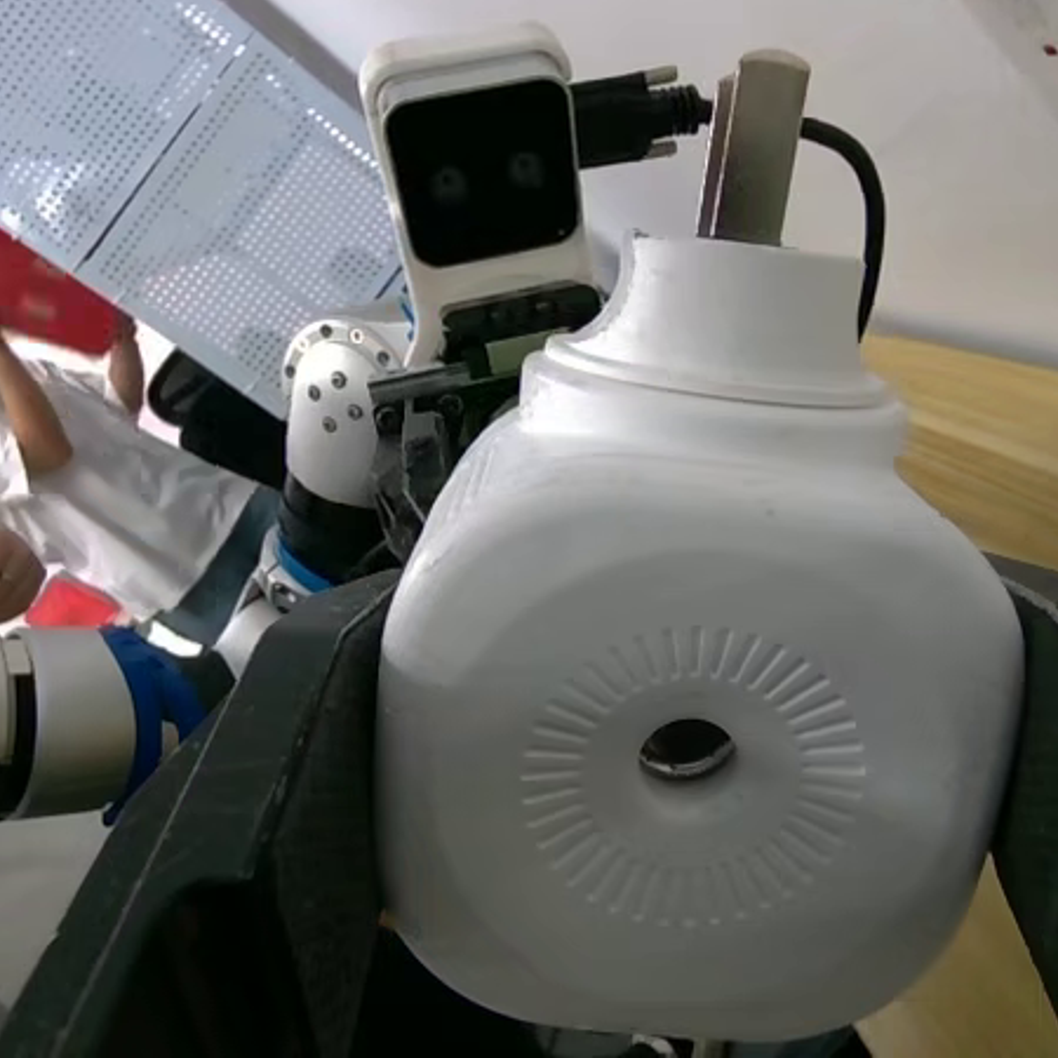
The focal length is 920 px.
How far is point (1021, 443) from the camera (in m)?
0.494
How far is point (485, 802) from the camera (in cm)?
7.9
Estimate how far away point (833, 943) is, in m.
0.084
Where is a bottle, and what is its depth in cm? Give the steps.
Pixel: (699, 680)
Edges: (390, 613), (1018, 665)
Apparent size = √((1018 − 390)² + (665 − 613)²) = 630 px
Real size ≈ 5.5 cm
Depth = focal length × real size / apparent size = 920 × 5.5 / 630 = 8.0 cm
